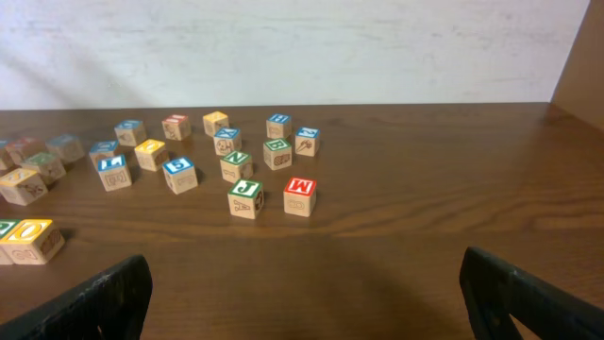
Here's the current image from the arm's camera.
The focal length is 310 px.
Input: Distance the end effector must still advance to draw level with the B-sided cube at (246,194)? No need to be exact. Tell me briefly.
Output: I'd say 21 cm.
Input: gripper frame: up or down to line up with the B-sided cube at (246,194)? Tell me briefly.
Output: Go down.
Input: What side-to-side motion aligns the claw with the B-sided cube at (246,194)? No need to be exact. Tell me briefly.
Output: Probably 6 cm to the left.
